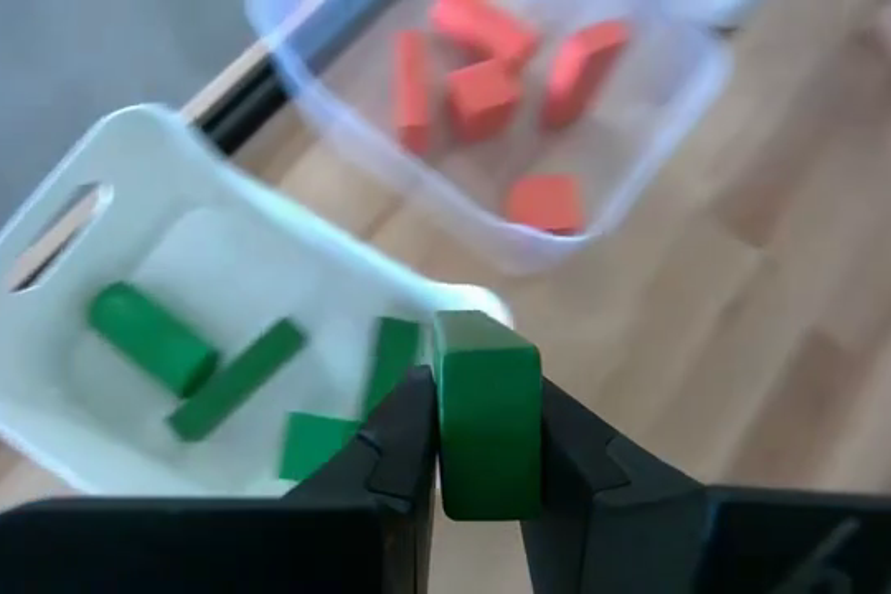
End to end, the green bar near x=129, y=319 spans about 6.6 centimetres.
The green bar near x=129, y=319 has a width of 2.7 centimetres.
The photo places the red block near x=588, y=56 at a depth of 26.9 centimetres.
